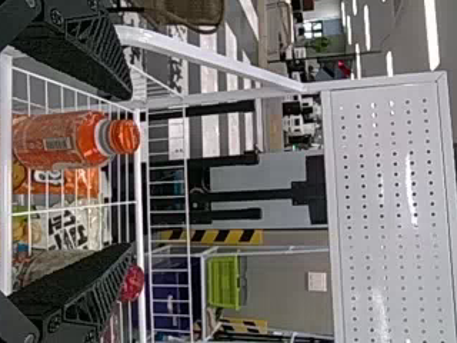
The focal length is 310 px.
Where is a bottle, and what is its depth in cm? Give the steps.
Pixel: (62, 140)
Edge pixels: (74, 112), (77, 167)
Apparent size = sqrt((77 - 74)^2 + (167 - 112)^2) = 55 px
Physical size ≈ 6.0 cm
Distance from the camera = focal length * physical size / apparent size = 310 * 6.0 / 55 = 33.8 cm
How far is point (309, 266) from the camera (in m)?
2.10
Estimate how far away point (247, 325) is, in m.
2.13
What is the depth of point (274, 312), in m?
2.14
